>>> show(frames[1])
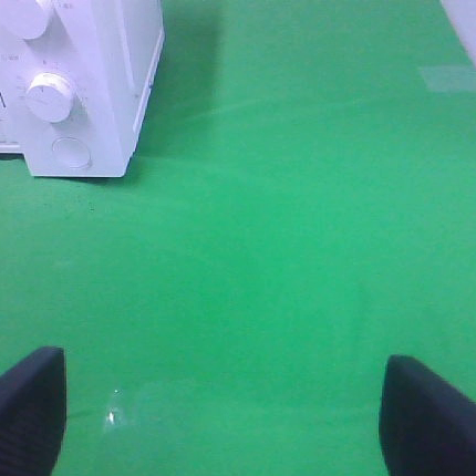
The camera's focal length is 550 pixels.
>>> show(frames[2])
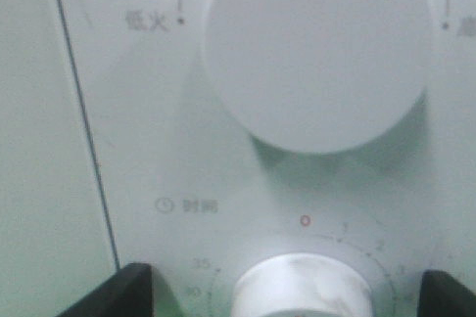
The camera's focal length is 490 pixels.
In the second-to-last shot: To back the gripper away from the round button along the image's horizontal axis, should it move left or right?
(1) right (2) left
1
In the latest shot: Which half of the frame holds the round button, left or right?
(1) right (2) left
1
